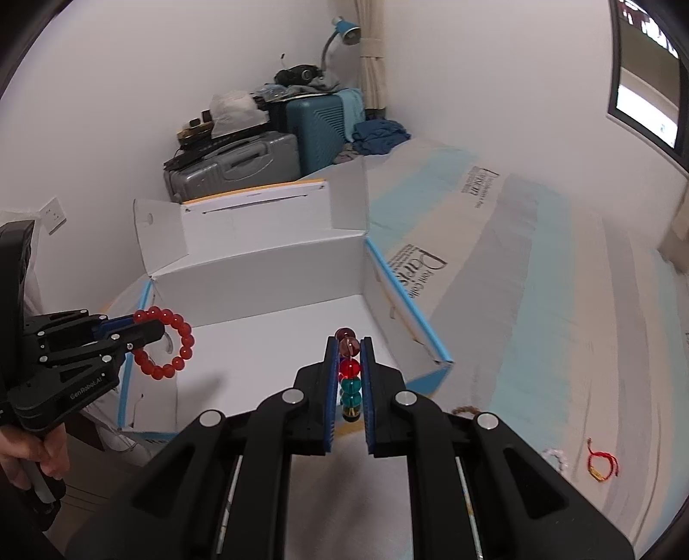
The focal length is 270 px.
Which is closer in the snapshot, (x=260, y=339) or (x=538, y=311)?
(x=260, y=339)

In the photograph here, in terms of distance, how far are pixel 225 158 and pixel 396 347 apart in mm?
714

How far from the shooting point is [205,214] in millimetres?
507

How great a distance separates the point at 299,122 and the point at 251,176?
11.00 inches

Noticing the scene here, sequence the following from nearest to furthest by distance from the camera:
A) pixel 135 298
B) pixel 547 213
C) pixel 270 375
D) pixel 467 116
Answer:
pixel 270 375
pixel 135 298
pixel 547 213
pixel 467 116

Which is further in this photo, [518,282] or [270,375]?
[518,282]

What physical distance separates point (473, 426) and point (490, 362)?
0.363 metres

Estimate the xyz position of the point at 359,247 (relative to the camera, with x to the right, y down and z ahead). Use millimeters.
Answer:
(12, -50, 399)

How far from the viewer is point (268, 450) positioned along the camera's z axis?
5.1cm

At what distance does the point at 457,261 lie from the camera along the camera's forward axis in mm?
540

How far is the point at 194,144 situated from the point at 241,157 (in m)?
0.173

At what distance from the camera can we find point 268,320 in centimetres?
41.4

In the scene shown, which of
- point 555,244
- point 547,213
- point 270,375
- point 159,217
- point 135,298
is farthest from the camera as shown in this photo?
point 547,213

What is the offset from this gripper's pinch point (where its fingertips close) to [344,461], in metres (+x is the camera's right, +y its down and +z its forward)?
(-0.010, 0.176, 0.131)

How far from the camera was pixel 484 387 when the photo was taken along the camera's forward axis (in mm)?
330

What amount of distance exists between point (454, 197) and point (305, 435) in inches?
32.44

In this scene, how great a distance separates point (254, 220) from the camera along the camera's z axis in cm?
54.6

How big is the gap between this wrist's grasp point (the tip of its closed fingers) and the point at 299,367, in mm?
251

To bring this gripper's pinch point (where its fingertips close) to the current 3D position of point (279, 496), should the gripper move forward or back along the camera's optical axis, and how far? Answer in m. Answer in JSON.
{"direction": "back", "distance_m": 0.090}

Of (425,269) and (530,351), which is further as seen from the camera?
(425,269)

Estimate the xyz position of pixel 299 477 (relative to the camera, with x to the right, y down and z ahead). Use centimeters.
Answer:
(-6.1, 22.9, 24.0)

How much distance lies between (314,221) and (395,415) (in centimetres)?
55.5

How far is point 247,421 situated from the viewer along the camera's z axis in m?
0.067

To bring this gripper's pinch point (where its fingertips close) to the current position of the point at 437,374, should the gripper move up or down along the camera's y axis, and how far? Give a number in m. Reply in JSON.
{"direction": "down", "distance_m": 0.053}

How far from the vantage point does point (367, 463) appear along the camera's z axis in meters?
0.258

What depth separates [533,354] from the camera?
0.366 metres

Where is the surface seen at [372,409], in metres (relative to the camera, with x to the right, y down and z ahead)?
(0.006, 0.038, 0.072)
